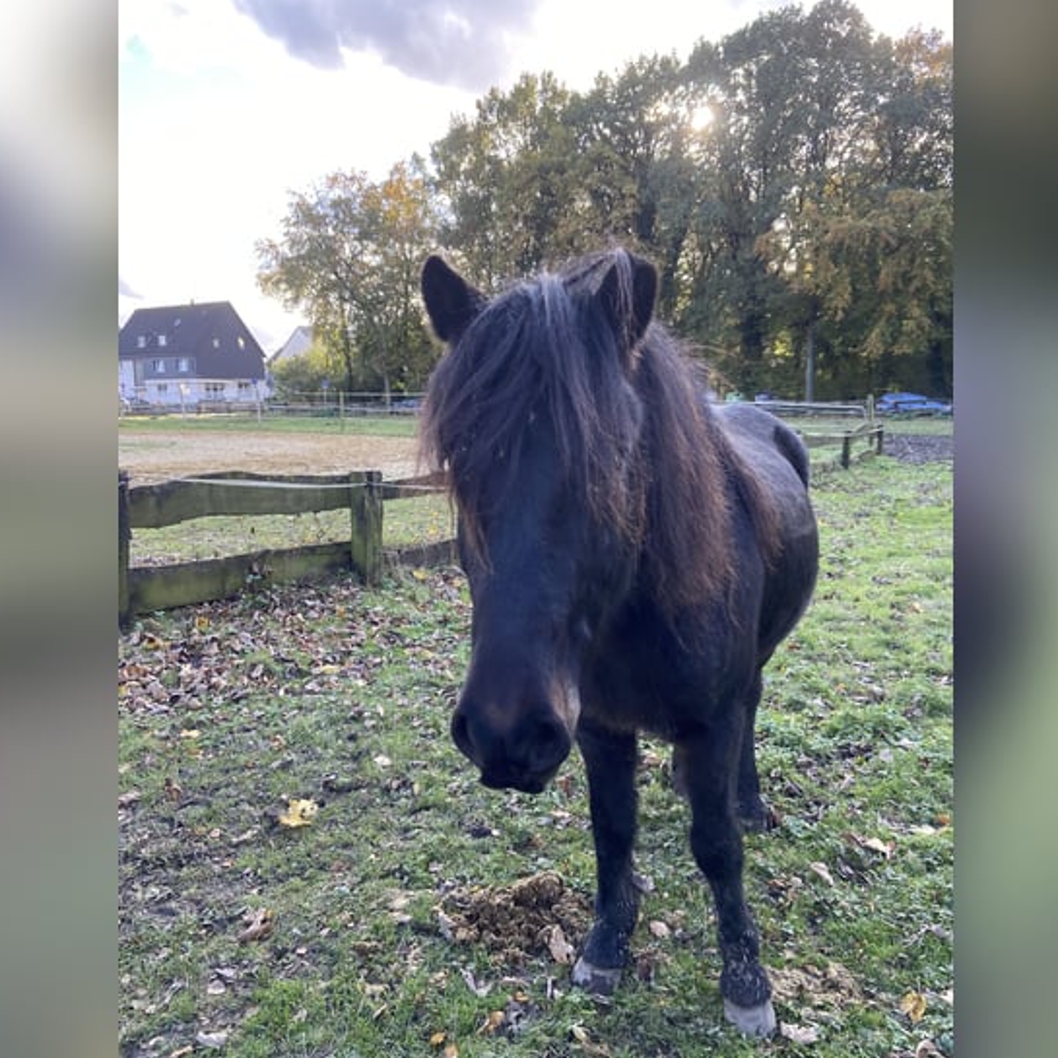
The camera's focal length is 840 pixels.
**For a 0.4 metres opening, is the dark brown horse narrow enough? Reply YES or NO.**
NO.

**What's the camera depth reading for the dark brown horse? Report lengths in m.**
~1.23 metres.

